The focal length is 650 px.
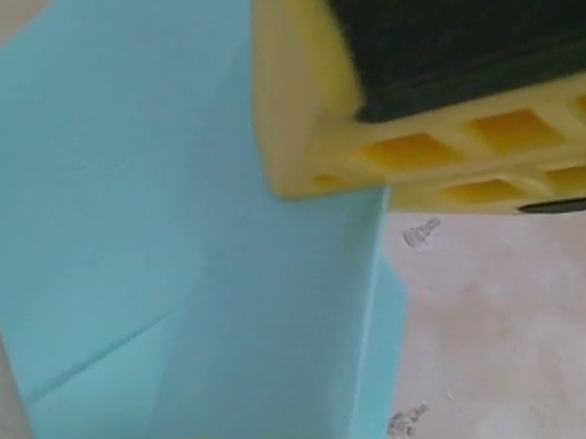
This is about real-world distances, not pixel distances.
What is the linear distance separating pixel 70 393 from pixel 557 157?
10.8cm

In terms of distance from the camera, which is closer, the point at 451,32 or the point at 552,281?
the point at 451,32

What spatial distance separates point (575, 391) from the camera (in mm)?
167

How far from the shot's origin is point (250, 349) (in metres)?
0.108

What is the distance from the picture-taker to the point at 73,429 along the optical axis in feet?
0.424

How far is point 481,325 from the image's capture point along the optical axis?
0.170 m

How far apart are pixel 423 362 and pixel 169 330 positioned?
0.218 ft

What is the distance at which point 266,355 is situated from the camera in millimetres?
104

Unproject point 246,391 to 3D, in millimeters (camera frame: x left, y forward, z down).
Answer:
(8, 106, 28)

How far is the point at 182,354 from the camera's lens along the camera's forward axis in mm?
125

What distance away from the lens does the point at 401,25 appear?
46 millimetres

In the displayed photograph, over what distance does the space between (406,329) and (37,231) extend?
0.093 meters

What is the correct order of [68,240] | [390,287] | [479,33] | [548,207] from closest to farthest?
[479,33]
[548,207]
[68,240]
[390,287]

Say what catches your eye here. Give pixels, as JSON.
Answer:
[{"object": "paper", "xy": [165, 198]}]

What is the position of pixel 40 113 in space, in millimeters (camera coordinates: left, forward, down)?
(62, 158, -26)

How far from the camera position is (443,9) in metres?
0.044

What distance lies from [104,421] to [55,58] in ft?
0.303

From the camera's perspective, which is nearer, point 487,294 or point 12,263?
point 12,263
